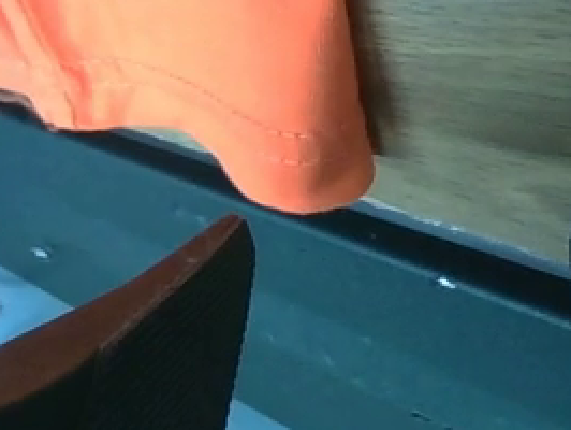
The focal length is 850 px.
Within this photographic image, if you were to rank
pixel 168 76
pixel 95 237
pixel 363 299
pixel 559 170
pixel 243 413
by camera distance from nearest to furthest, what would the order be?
pixel 559 170
pixel 168 76
pixel 363 299
pixel 95 237
pixel 243 413

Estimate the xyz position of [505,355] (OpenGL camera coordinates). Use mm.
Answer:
(50, -32, -191)

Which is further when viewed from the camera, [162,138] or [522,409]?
[162,138]

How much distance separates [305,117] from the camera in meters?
0.157

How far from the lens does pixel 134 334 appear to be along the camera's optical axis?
10.0cm

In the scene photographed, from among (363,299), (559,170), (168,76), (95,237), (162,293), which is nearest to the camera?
(162,293)

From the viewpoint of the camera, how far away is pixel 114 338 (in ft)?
0.322

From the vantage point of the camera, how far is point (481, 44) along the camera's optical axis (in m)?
0.129

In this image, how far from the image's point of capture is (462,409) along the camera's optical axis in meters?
0.224

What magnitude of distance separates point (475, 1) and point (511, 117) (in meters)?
0.022

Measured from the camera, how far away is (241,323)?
0.469 feet

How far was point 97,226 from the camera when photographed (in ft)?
1.087

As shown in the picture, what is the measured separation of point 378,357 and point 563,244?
0.320ft

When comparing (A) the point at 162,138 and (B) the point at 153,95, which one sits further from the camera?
(A) the point at 162,138

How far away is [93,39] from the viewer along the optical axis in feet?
0.659

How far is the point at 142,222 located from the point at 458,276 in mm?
139

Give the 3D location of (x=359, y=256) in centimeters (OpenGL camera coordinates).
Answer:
(1.8, -1.0, -20.8)

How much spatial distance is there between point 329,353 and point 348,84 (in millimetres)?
126

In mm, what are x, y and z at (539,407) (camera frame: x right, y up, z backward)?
(59, -45, -195)

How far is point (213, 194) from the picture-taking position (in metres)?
0.244

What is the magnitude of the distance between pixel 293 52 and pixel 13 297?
39.2 cm

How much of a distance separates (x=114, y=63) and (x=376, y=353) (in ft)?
0.339

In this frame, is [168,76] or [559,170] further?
[168,76]
